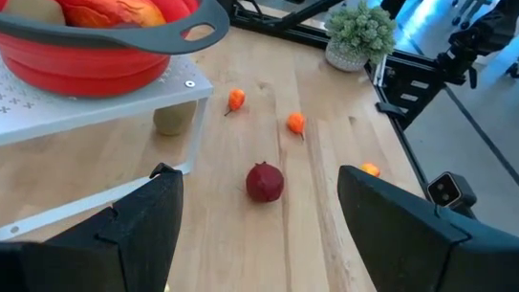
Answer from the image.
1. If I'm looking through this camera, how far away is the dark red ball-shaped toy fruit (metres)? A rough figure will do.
0.37 m
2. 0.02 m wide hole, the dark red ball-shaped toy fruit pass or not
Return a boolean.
false
